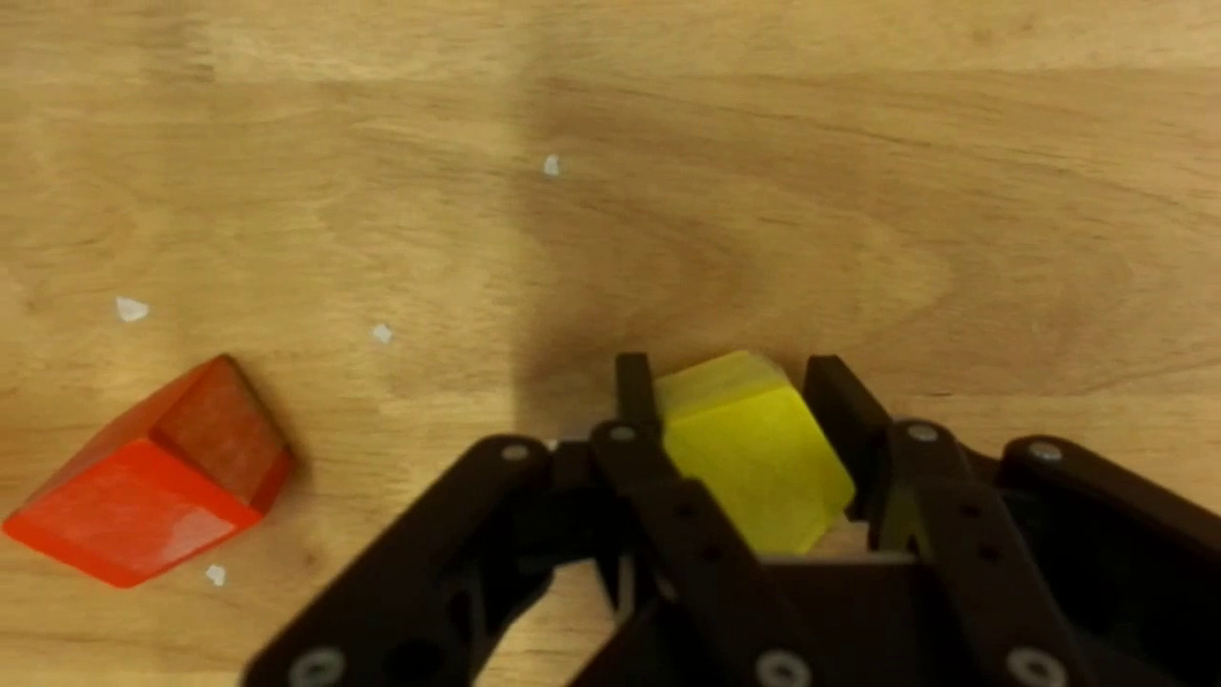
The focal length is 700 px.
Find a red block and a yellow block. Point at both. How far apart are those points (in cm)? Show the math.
Red block: pixel (144, 501), depth ≈ 14.2 cm
Yellow block: pixel (758, 462), depth ≈ 13.6 cm
Offset in the image plane ≈ 12.3 cm
Depth offset = 14.2 − 13.6 = 0.6 cm
Straight-line distance = √(offset in the image plane² + depth offset²) = √(12.3² + 0.6²) = 12.3 cm
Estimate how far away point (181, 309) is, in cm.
16.9
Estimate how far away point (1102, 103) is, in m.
0.154
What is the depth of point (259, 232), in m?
0.166
